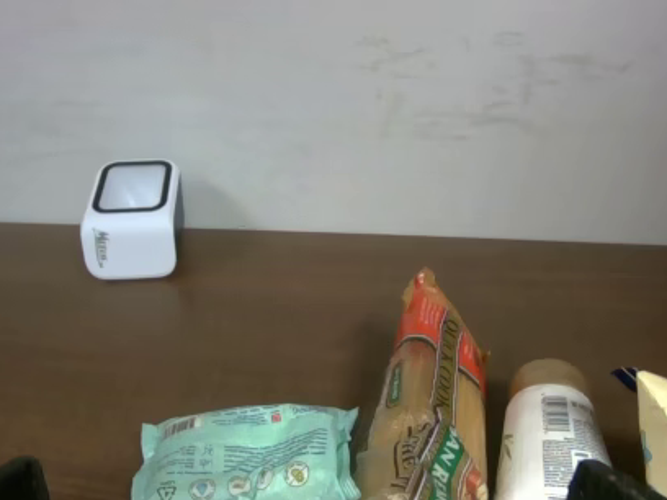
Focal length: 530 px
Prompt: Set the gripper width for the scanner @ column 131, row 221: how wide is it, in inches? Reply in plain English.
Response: About 3.7 in.

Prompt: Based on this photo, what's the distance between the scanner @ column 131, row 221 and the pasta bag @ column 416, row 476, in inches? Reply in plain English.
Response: Around 14.9 in, point to point.

